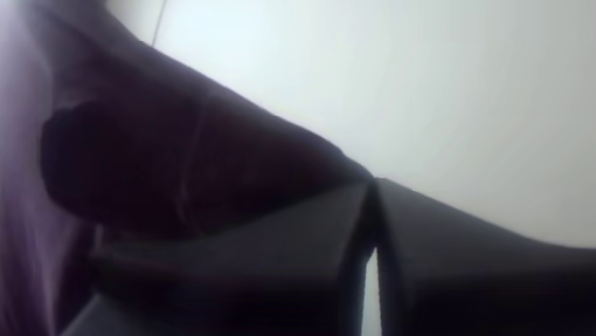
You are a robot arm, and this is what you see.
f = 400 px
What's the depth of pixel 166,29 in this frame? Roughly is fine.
Around 1.23m.
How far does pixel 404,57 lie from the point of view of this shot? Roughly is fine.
Around 0.76m.
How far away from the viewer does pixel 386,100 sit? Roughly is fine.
Around 0.79m.
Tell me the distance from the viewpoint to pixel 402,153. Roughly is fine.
Around 0.78m.
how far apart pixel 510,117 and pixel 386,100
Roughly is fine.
Around 0.25m.
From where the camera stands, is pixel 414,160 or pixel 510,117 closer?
Pixel 510,117.
